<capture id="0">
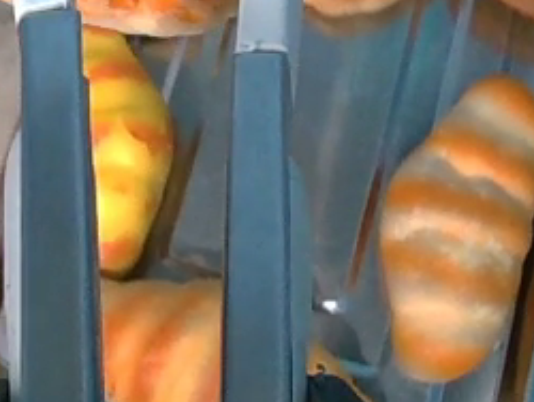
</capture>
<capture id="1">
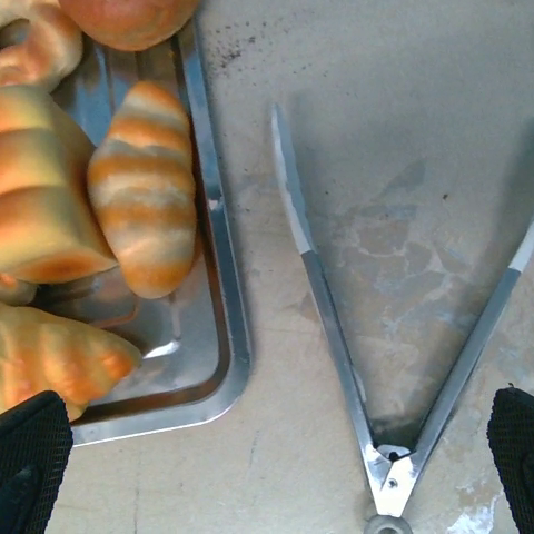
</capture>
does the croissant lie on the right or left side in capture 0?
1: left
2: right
2
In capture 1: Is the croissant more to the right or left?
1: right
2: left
2
